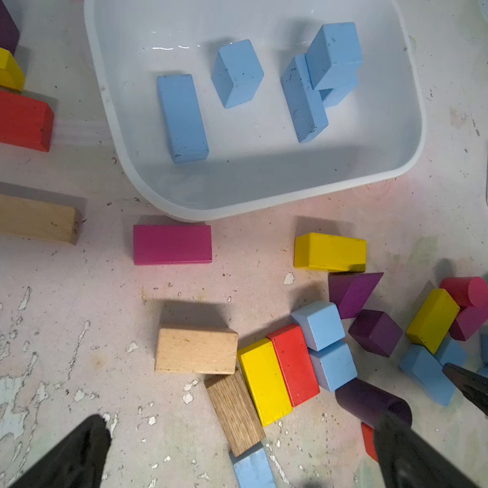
How much is the width of the blue brick at (x=179, y=100) in m? Just the number. 0.029
If I'm looking through this camera, how far away is the white tray at (x=151, y=38) in m? Just the number. 0.214
Estimate the camera's range to the blue brick at (x=179, y=100). In m, please. Just the number. 0.218
